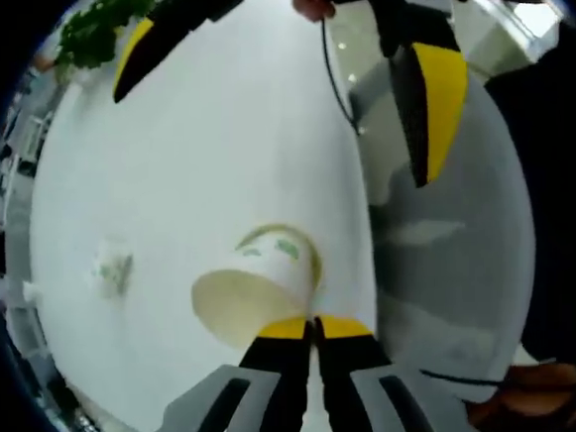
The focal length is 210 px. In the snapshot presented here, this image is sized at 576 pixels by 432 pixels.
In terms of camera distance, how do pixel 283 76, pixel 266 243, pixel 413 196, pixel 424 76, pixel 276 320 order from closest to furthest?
1. pixel 424 76
2. pixel 276 320
3. pixel 266 243
4. pixel 413 196
5. pixel 283 76

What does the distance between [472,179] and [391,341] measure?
9.40 inches

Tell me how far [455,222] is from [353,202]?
0.135 m

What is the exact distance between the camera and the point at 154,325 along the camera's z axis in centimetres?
25.0

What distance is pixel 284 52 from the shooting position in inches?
11.73

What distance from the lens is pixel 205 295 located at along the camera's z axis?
0.103 meters

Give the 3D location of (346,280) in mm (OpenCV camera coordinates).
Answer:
(71, 80, 245)

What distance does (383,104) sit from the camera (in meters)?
0.249

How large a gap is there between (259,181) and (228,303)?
0.618ft

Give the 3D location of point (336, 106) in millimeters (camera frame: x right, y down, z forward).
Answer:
(68, -162, 275)

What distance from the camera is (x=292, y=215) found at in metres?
0.259

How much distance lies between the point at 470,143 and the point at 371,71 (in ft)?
0.547

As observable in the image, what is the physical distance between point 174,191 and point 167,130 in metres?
0.116

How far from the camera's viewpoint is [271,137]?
27.4 cm

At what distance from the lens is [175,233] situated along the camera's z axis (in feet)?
0.872

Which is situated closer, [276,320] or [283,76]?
[276,320]

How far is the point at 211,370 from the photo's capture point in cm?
23.7

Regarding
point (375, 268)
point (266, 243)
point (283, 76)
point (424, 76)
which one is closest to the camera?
point (424, 76)

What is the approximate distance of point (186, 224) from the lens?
266 millimetres

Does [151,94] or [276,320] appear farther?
[151,94]

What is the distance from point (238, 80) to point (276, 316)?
0.347 metres

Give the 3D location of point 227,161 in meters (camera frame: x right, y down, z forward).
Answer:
(-0.083, -0.075, 0.274)

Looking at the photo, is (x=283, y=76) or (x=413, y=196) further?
(x=283, y=76)
